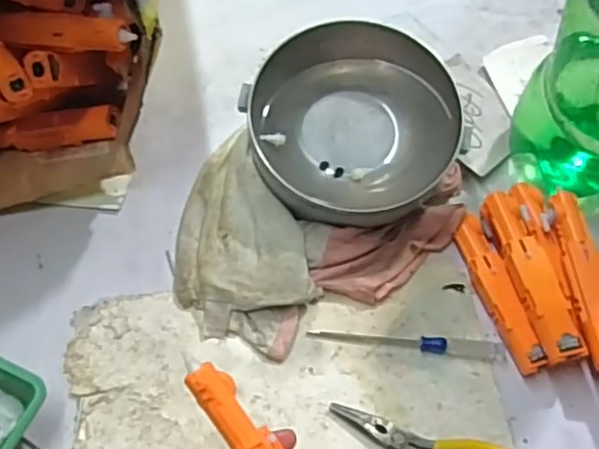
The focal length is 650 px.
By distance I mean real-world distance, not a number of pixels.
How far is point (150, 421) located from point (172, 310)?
0.247 ft

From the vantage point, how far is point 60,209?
0.48 meters

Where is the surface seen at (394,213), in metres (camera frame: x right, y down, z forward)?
(0.067, -0.008, 0.464)

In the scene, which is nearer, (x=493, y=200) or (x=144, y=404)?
(x=144, y=404)

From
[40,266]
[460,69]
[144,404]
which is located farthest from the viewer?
[460,69]

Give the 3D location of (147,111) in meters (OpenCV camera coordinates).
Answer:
(-0.123, -0.091, 0.524)

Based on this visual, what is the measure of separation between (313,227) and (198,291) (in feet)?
0.29

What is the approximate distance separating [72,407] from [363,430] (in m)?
0.18

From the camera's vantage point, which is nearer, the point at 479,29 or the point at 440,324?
the point at 440,324

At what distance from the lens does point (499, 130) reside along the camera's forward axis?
514 mm

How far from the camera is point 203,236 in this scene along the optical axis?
459mm

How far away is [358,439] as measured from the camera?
405mm

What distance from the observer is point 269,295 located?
0.43m

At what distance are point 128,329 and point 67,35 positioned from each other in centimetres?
19.2

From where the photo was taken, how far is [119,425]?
0.40 meters

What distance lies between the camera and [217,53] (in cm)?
56.1

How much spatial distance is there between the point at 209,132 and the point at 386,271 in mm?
181

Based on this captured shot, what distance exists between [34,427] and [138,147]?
217 millimetres

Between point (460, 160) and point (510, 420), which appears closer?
point (510, 420)

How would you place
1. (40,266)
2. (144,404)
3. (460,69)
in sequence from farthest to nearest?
(460,69), (40,266), (144,404)

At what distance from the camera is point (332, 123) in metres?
0.48

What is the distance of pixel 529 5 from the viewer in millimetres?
601

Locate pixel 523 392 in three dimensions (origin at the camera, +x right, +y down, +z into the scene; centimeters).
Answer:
(14.4, 10.8, 42.5)
